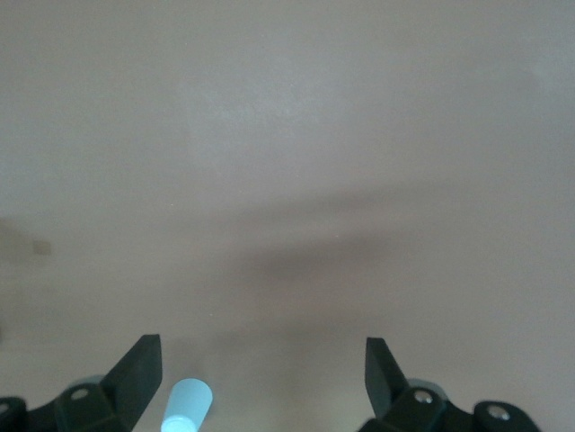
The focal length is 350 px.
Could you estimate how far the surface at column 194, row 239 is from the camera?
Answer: 57.9 cm.
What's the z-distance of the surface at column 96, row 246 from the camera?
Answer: 58.1 cm.
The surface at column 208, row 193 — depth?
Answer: 56.4 cm.
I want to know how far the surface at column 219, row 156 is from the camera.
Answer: 55.2 cm.
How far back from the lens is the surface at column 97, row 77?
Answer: 52.9 cm.
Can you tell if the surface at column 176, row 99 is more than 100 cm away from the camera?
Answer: No.
